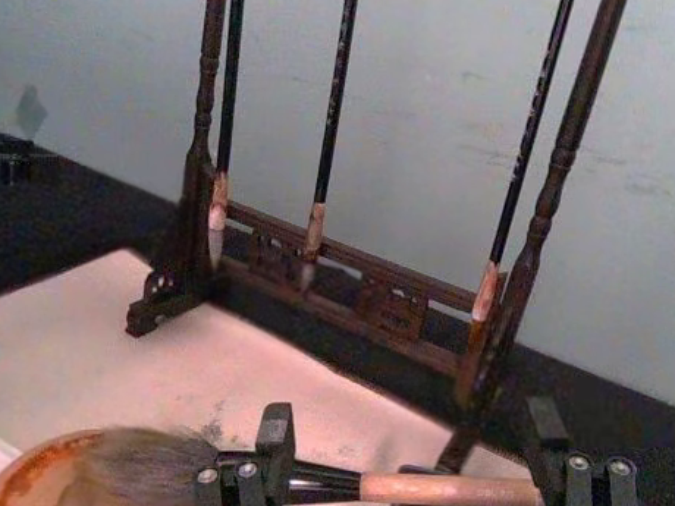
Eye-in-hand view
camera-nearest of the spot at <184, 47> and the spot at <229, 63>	the spot at <229, 63>
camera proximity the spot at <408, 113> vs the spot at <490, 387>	the spot at <490, 387>
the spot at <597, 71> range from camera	280 mm
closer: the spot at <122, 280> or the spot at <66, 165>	the spot at <122, 280>
